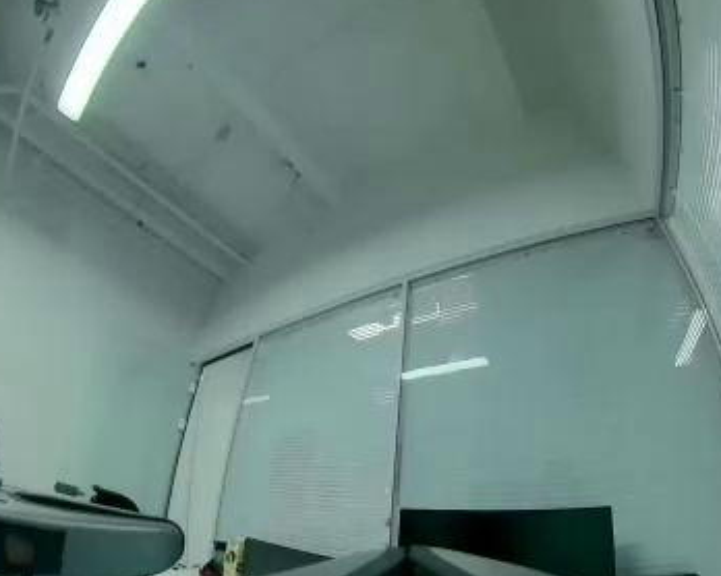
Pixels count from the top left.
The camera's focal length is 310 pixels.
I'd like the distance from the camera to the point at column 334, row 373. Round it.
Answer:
162 centimeters
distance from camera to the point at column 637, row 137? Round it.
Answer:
113 centimeters
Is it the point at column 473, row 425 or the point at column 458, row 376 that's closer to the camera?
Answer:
the point at column 473, row 425
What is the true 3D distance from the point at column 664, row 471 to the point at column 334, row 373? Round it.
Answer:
148 centimeters
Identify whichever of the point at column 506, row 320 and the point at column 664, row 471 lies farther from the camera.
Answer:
the point at column 506, row 320
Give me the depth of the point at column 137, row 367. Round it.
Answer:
252 centimeters
